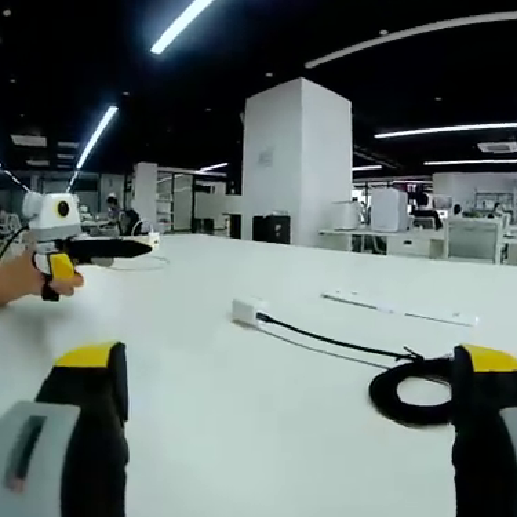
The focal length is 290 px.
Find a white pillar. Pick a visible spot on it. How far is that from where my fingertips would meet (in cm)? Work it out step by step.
Where the fingertips would meet: at (314, 342), depth ≈ 12.8 cm
White pillar: at (298, 122), depth ≈ 323.8 cm
Ahead = object depth − fingertip depth = 323.8 − 12.8 = 311.0 cm
Right of the fingertips ≈ 8.5 cm
Down from the fingertips ≈ -122.7 cm
Straight-line distance = √(ahead² + right² + down²) = √(311.0² + 8.5² + (-122.7)²) = 334.4 cm
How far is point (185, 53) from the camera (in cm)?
276.4
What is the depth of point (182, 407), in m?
0.192
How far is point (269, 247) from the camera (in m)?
1.370
